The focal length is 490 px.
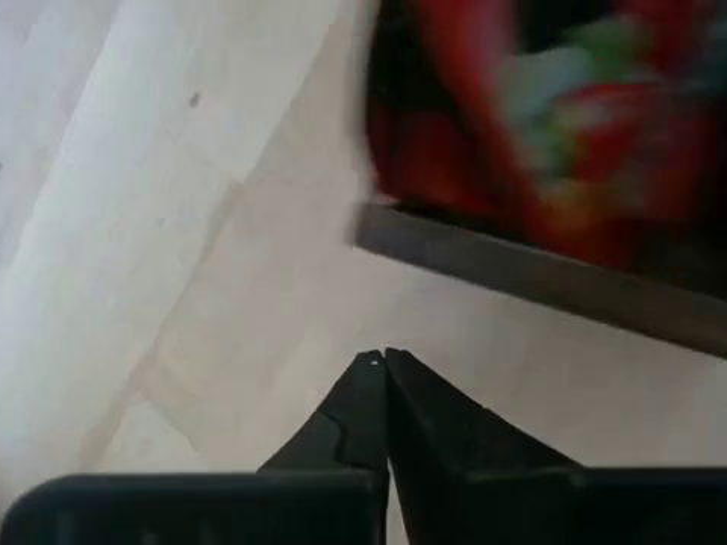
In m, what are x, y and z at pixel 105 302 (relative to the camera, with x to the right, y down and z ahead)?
(-0.107, 0.012, 0.195)

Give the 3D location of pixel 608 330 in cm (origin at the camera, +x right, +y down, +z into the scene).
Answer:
(6.5, 1.5, 13.3)

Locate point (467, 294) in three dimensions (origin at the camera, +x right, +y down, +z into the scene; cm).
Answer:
(3.0, 0.6, 14.5)

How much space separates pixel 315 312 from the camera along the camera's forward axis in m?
0.16

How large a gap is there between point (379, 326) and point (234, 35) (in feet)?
0.38

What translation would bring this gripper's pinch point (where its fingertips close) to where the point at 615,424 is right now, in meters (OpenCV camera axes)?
(0.063, 0.020, 0.022)

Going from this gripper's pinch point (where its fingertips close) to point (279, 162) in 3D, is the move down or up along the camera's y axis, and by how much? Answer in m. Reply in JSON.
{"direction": "up", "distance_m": 0.058}

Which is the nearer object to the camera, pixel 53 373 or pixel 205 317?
pixel 205 317

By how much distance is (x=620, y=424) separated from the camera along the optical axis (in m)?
0.13

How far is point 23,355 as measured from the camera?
0.21m

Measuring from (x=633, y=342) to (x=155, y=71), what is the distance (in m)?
0.19

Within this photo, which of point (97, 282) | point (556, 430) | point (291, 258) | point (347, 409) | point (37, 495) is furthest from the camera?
point (97, 282)

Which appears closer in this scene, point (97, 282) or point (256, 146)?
point (256, 146)

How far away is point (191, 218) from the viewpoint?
0.588 feet

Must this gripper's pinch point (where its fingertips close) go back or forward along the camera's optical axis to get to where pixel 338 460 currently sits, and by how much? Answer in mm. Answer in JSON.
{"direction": "back", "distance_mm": 50}

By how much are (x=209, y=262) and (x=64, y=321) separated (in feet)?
0.27

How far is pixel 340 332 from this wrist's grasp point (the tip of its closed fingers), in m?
0.05

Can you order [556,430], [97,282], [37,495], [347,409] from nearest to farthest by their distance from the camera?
[37,495]
[347,409]
[556,430]
[97,282]

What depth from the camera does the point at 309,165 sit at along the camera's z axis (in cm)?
16.2

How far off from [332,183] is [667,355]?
4.14 inches

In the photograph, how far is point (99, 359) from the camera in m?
0.20

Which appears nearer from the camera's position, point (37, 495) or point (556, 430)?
point (37, 495)

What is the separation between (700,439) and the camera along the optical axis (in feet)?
0.41

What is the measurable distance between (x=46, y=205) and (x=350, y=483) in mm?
226

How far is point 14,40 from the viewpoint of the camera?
0.21 meters

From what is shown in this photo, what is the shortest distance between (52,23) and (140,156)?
8.2cm

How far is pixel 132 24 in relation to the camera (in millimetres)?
189
